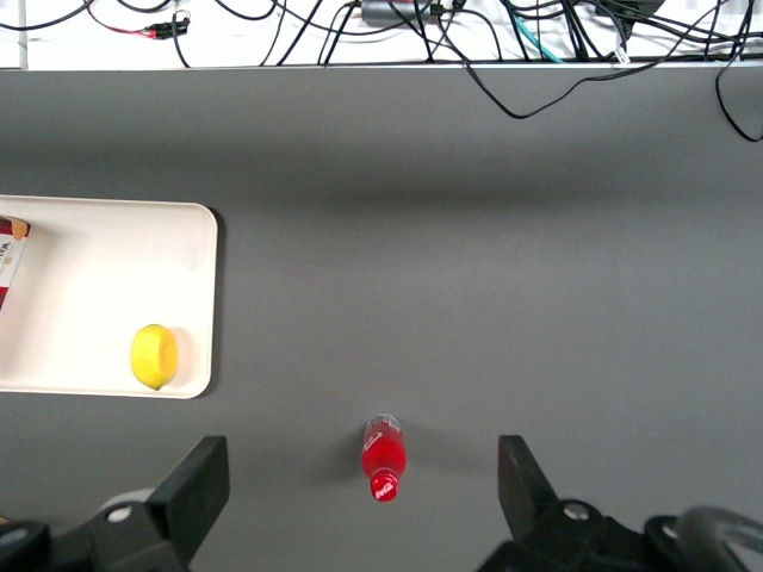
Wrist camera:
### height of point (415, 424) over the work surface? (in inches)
It's 0.0 in up.

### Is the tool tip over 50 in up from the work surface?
no

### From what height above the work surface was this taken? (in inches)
The camera is at 25.3 in.

